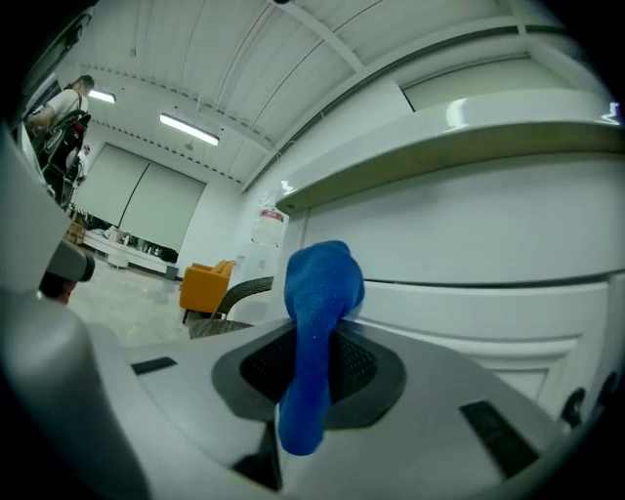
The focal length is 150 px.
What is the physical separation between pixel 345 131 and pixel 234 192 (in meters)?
3.621

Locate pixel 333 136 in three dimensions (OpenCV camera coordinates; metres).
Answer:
(0.213, -1.121, 1.300)

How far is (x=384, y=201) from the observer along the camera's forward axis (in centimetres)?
12.6

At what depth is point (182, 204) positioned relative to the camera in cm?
291.7

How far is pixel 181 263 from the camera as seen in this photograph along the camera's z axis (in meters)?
2.777

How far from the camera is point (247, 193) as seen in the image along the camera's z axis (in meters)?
3.653

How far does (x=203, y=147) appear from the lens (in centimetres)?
253.4

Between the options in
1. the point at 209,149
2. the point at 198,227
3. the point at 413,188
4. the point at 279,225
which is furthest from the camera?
the point at 198,227

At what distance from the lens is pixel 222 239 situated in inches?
135.93

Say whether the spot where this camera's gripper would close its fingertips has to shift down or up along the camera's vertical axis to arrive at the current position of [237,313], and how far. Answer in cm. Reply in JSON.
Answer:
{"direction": "down", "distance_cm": 41.2}

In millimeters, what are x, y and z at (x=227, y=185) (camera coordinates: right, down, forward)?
(-2399, -1688, 3612)

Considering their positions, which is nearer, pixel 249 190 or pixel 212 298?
pixel 212 298

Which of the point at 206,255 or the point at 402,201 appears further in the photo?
the point at 206,255

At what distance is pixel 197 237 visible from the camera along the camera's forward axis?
307.9cm

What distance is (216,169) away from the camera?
3.283 m

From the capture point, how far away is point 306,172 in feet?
0.584

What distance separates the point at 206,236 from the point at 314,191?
13.255ft

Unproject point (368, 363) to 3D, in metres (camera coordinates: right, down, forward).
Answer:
(0.027, 0.056, 0.056)

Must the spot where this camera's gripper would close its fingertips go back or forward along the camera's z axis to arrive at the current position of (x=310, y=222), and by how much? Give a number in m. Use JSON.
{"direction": "forward", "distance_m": 0.092}

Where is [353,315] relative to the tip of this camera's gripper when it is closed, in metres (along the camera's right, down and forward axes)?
(0.041, 0.007, 0.009)

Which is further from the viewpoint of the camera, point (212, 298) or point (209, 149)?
point (209, 149)

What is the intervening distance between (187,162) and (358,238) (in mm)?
4847

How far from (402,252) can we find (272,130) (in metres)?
2.951

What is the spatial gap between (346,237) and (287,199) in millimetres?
105

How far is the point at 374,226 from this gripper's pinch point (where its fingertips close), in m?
0.097

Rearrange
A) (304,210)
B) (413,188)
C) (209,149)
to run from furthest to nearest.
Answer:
(209,149) → (304,210) → (413,188)

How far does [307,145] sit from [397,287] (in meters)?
2.135
